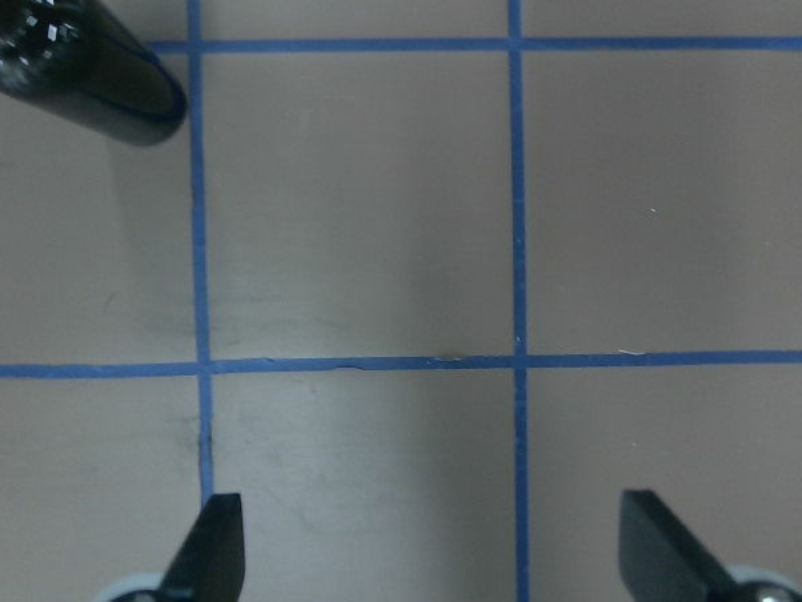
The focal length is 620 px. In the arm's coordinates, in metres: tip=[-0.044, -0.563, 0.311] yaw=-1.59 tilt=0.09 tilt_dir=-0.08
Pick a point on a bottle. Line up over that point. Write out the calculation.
Bottle: pixel (36, 35)
Where the gripper would land: (394, 352)
Gap right in the picture ≈ -0.173 m
Gap up in the picture ≈ 0.175 m
Picture right, in the arm's axes = (cos(yaw), sin(yaw)) = (cos(-1.59), sin(-1.59)) = (-0.019, -1.000)
Picture up, in the arm's axes = (-sin(yaw), cos(yaw)) = (1.000, -0.019)
Move = gap right · picture right + gap up · picture up = -0.173 · (-0.019, -1.000) + 0.175 · (1.000, -0.019) = (0.178, 0.170) m
Goal = tip + move = (-0.044, -0.563) + (0.178, 0.170) = (0.134, -0.393) m
Length of the move = √(0.178² + 0.170²) = 0.246 m
Lined up before the move (within 0.02 m)? 0.246 ≥ 0.02, so no
